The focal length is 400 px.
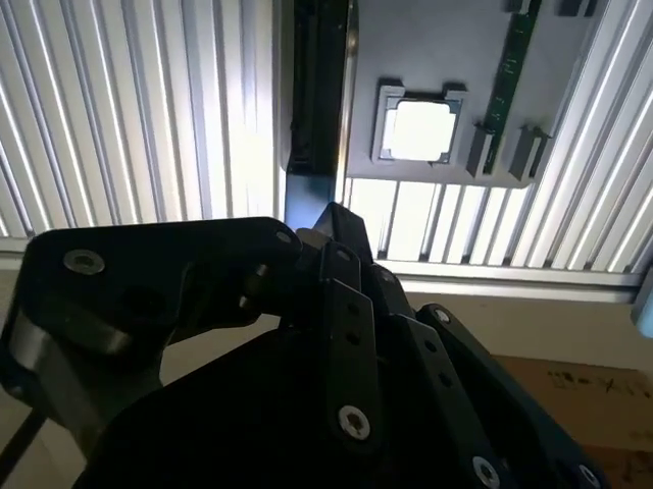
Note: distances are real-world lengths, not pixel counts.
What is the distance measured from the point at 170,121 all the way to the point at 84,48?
0.073 meters

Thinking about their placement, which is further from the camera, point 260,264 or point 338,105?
point 338,105

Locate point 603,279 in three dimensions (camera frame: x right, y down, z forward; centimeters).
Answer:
(26.9, 3.5, 38.7)

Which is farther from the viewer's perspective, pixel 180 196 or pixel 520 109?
pixel 180 196

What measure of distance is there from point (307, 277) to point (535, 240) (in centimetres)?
32.6

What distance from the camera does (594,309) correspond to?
44.2 centimetres

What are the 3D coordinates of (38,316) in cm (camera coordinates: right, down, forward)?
(-4.5, 1.1, 6.3)

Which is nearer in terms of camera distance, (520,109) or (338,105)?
(338,105)

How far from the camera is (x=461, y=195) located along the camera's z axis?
34.1 centimetres

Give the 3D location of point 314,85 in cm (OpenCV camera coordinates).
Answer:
(-0.4, -5.9, 15.0)

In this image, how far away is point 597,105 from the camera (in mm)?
303

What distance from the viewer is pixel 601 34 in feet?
0.910

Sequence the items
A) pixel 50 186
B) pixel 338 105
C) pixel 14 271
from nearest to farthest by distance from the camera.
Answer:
pixel 338 105
pixel 50 186
pixel 14 271

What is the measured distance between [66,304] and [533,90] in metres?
0.319

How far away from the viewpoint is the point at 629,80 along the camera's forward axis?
29.4 centimetres

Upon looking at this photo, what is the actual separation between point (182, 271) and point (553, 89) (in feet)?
1.009

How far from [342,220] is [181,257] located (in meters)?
0.071

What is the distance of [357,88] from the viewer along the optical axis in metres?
0.287

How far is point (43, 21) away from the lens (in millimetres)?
272

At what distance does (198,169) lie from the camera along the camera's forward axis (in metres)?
0.329

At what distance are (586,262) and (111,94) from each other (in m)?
0.433

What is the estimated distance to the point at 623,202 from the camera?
0.346m

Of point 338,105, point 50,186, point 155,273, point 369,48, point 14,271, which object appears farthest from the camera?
point 14,271
